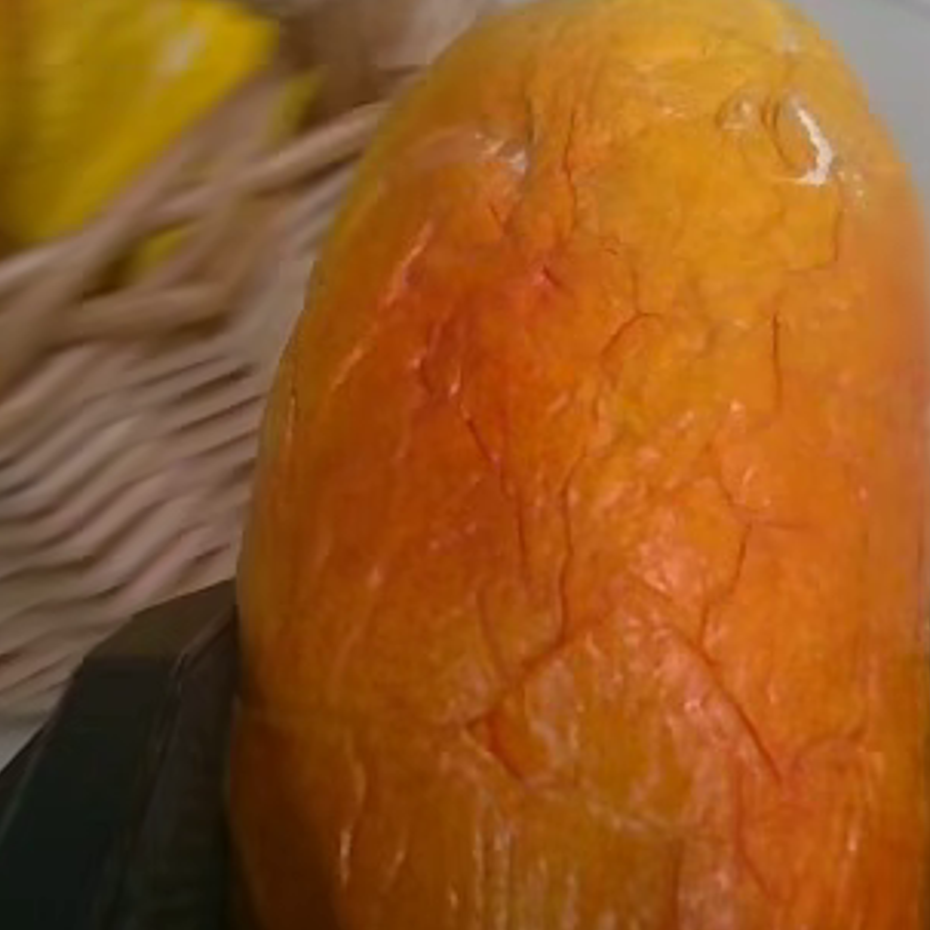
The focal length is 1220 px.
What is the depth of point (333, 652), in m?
0.07
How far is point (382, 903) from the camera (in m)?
0.07
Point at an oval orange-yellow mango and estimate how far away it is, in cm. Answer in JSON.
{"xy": [593, 600], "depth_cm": 6.6}
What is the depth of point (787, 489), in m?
0.07
